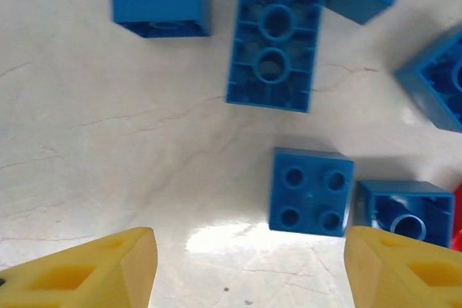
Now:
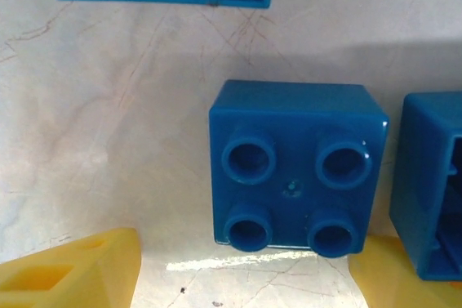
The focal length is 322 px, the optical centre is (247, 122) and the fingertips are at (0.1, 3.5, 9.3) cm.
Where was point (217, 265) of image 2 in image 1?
[253, 268]
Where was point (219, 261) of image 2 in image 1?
[255, 264]
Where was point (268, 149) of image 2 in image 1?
[303, 172]
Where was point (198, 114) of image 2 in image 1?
[257, 164]
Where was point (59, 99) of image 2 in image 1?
[179, 151]
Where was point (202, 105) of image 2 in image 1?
[258, 159]
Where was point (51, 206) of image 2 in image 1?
[152, 220]
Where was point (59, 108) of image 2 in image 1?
[178, 156]
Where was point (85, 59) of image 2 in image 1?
[200, 130]
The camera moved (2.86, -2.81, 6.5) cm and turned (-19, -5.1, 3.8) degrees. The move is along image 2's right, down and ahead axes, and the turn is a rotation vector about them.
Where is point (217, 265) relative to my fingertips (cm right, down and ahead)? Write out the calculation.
Match in image 1: (253, 268)
Lens distortion: small
Without the rotation = (253, 268) rotated by (19, 5.1, -3.8) degrees = (286, 151)
Disparity in y = 151 - 265 = -114 px
Pixels from centre = 151 - 122 = 29 px
Depth = (focal length · move down - pixels from centre · move ahead) / disparity = (322 · (-2.81) - 29 · 6.5) / (-114) = (-904.82 - 188.5) / (-114) = -1093.32 / (-114) = 9.6 cm
Right of the camera = (x - centre x) · depth / focal length = (217 - 247) · 9.6 / 322 = -0.9 cm
Down from the camera = (y - centre y) · depth / focal length = (265 - 122) · 9.6 / 322 = 4.3 cm
From the fingertips = (right, down, depth) - fingertips = (-0.9, 4.3, 9.6) - (0.1, 3.5, 9.3) = (-1.0, 0.8, 0.3) cm
Is that point where the fingertips would close? yes
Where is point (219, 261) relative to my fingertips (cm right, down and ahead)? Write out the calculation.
Match in image 1: (255, 264)
Lens distortion: small
Without the rotation = (255, 264) rotated by (19, 5.1, -3.8) degrees = (288, 148)
Disparity in y = 148 - 261 = -113 px
Pixels from centre = 148 - 122 = 26 px
Depth = (focal length · move down - pixels from centre · move ahead) / disparity = (322 · (-2.81) - 26 · 6.5) / (-113) = (-904.82 - 169) / (-113) = -1073.82 / (-113) = 9.5 cm
Right of the camera = (x - centre x) · depth / focal length = (219 - 247) · 9.5 / 322 = -0.8 cm
Down from the camera = (y - centre y) · depth / focal length = (261 - 122) · 9.5 / 322 = 4.1 cm
From the fingertips = (right, down, depth) - fingertips = (-0.8, 4.1, 9.5) - (0.1, 3.5, 9.3) = (-0.9, 0.6, 0.2) cm
Is that point where the fingertips would close? yes
